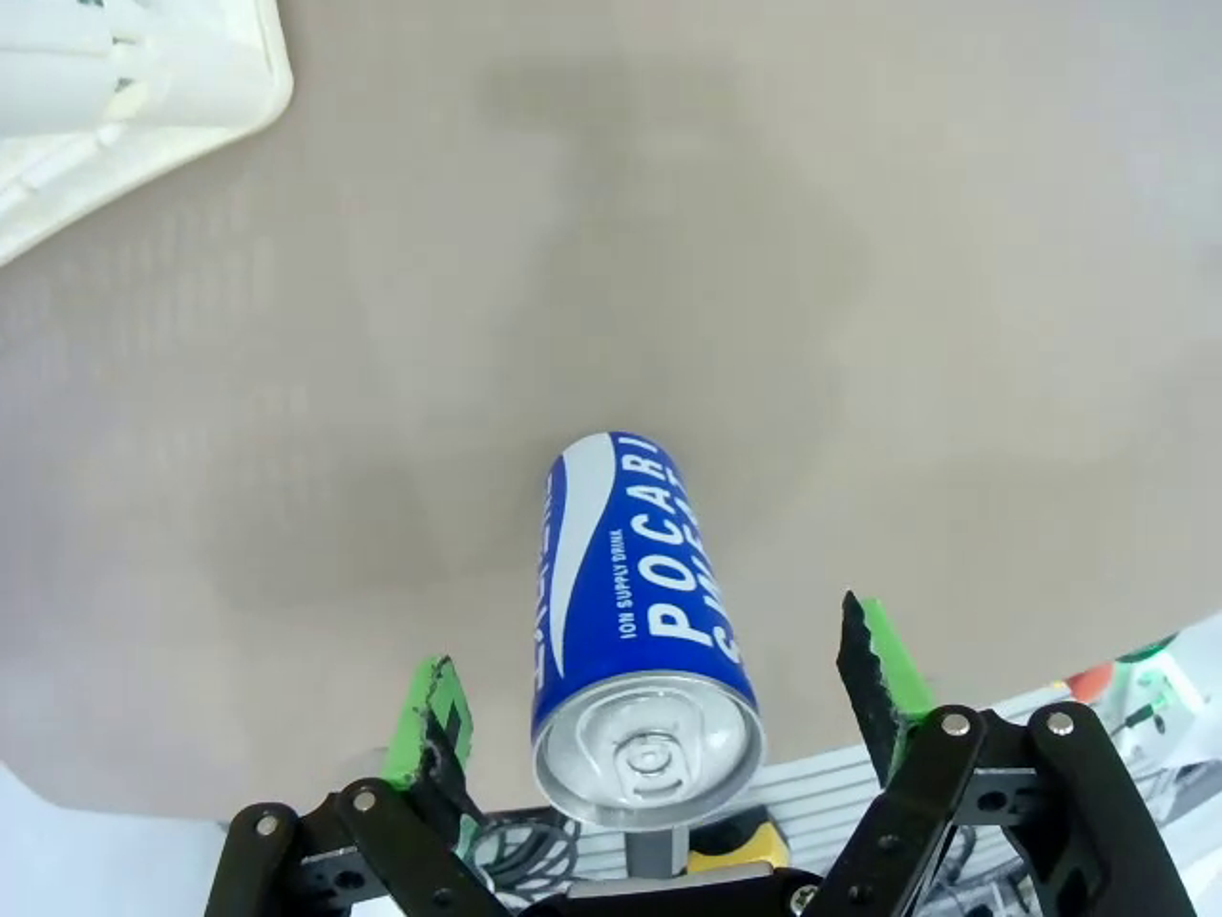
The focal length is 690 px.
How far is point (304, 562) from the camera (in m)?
0.271
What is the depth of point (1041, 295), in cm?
24.0
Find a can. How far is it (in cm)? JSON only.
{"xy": [646, 734], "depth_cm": 14.2}
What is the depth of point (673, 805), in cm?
15.2
